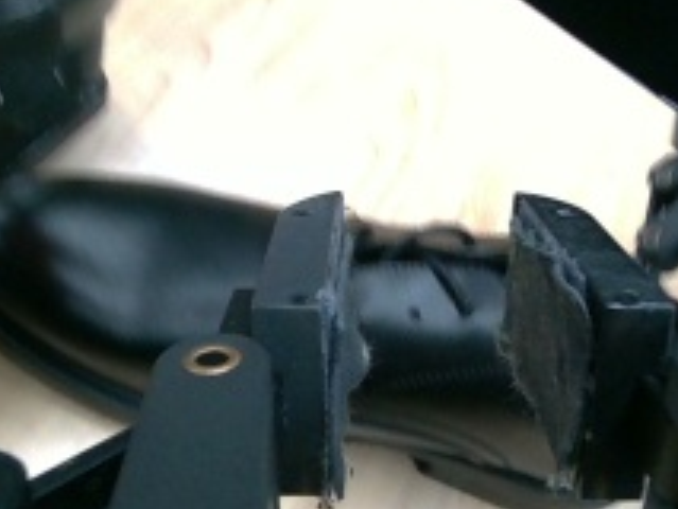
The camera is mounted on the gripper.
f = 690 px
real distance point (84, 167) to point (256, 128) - 86 mm.
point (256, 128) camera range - 347 mm.
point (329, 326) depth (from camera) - 81 mm.
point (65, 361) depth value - 230 mm.
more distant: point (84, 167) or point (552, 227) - Point (84, 167).
